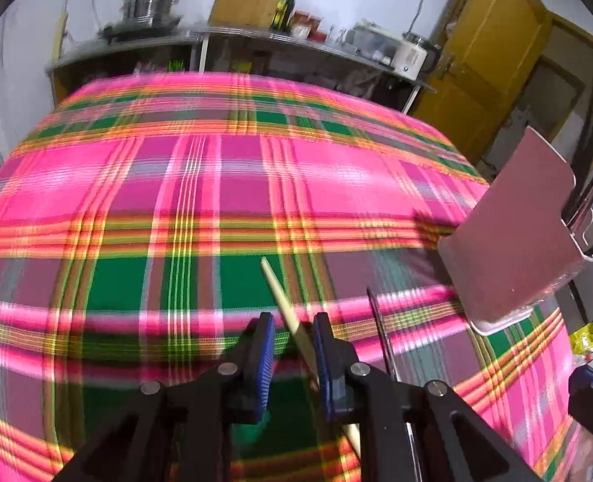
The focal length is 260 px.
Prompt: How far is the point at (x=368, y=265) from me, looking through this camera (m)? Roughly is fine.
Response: Around 0.17 metres.

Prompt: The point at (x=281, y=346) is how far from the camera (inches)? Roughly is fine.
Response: Around 5 inches.

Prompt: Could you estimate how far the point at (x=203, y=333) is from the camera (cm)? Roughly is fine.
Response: Around 11 centimetres.

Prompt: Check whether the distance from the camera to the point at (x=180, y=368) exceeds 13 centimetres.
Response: No.

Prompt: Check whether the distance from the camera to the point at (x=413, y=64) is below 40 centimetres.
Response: No.

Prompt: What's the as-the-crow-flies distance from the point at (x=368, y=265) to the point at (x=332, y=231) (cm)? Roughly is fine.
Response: Around 3 centimetres.

